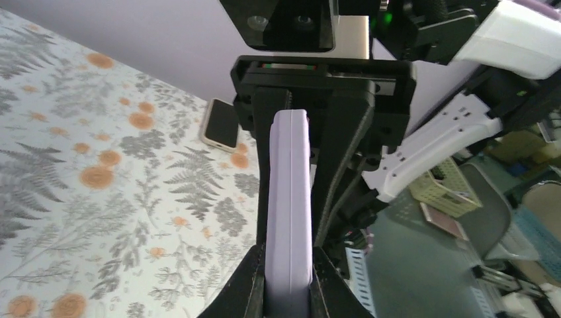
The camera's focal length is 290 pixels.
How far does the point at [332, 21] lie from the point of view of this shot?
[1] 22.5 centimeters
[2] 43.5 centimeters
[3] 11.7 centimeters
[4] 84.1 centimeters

3

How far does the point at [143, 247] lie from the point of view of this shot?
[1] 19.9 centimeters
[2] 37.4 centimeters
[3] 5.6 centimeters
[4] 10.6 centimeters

2

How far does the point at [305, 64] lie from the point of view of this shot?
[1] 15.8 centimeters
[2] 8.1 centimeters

1

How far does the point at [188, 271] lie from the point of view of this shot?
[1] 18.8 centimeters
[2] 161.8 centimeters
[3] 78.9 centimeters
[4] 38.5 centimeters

4

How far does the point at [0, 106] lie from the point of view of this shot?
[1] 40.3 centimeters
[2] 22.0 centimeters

1

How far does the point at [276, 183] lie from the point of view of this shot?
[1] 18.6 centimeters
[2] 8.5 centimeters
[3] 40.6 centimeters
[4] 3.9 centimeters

2

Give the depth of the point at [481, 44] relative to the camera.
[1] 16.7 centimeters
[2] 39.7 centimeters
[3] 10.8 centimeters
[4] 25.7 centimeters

4

